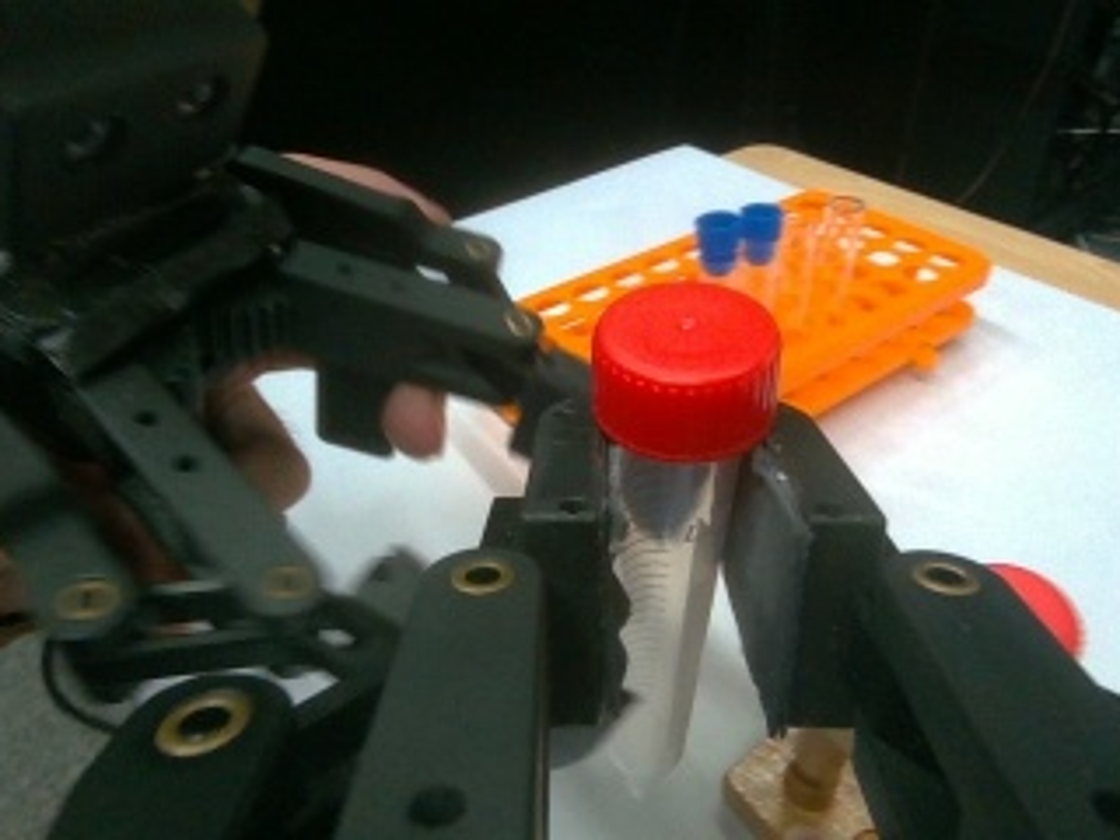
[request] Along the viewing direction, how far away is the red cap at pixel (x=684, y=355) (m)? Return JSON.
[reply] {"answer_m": 0.070}
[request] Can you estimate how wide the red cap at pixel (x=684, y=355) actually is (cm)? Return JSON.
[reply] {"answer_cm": 1.8}
